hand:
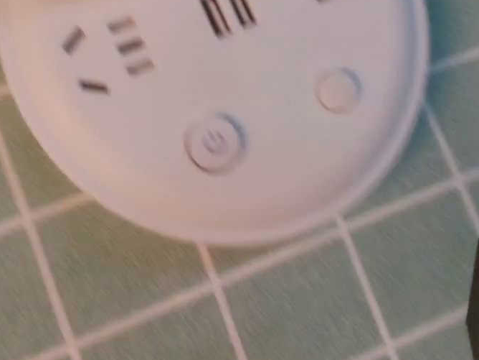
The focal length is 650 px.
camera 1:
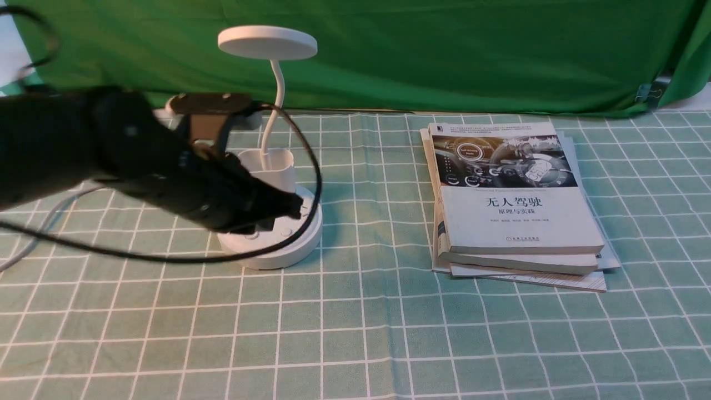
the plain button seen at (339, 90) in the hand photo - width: 0.012m
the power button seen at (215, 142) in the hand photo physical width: 0.015m
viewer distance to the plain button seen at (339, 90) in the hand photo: 0.187m
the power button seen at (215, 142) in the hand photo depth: 0.176m
